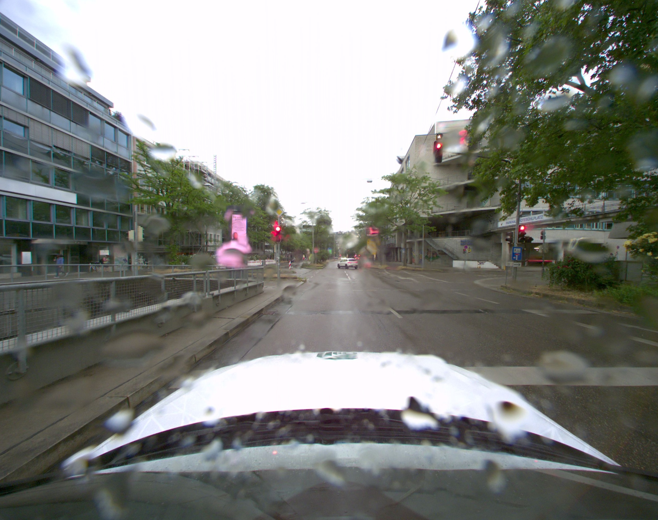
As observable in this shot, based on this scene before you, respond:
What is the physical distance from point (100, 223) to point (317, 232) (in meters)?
31.5

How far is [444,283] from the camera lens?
49.7ft

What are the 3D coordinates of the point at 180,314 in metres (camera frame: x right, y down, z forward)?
(-3.17, 1.14, 5.11)

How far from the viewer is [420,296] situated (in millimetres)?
10106

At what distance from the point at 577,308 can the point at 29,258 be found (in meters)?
33.1

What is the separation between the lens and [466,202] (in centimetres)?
4096

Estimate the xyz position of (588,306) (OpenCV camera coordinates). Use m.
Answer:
(8.02, 1.48, 7.76)

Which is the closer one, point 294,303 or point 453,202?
point 294,303

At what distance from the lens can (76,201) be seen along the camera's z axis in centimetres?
2208

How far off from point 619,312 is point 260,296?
10.8 meters

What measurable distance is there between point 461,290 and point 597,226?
3984 centimetres

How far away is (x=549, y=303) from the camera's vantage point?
832 centimetres

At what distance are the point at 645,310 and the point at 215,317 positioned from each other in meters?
11.1

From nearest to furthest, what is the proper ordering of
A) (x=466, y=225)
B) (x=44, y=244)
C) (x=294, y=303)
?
(x=294, y=303) < (x=44, y=244) < (x=466, y=225)

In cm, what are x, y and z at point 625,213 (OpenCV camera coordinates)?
(1615, -247, 1361)

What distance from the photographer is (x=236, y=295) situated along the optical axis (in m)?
7.66

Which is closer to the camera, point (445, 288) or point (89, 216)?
point (445, 288)

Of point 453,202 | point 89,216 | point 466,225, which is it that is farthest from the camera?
point 466,225

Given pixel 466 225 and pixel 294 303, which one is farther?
pixel 466 225

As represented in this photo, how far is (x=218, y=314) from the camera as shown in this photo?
6.31 m

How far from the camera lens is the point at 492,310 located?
7.24 m

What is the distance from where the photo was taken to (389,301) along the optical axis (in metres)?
9.01

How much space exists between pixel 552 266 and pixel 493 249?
29667 mm
